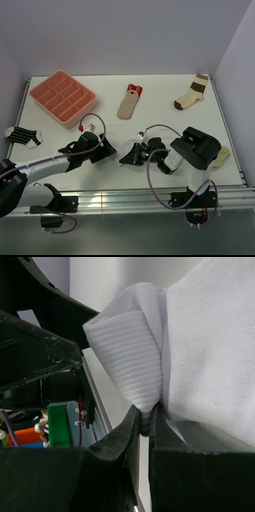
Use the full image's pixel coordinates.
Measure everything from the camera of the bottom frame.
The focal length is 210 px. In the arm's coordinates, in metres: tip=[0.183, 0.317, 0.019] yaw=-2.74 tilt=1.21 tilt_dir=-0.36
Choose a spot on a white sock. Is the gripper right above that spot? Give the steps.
White sock: pixel (238, 351)
Where the gripper would land: (158, 407)
Offset right in the image ≈ 0.063 m
Offset up in the image ≈ 0.042 m
Image right, in the arm's axes = (cos(yaw), sin(yaw)) = (cos(-2.74), sin(-2.74)) = (-0.920, -0.391)
Image up, in the arm's axes = (-sin(yaw), cos(yaw)) = (0.391, -0.920)
Move = offset right * image right + offset up * image up = 0.063 * (-0.920, -0.391) + 0.042 * (0.391, -0.920) = (-0.042, -0.063) m
Goal = tip + move = (0.183, 0.317) + (-0.042, -0.063) = (0.141, 0.254) m
Length of the move = sqrt((-0.042)^2 + (-0.063)^2) = 0.076 m
Lined up (within 0.02 m)? 0.076 >= 0.02, so no
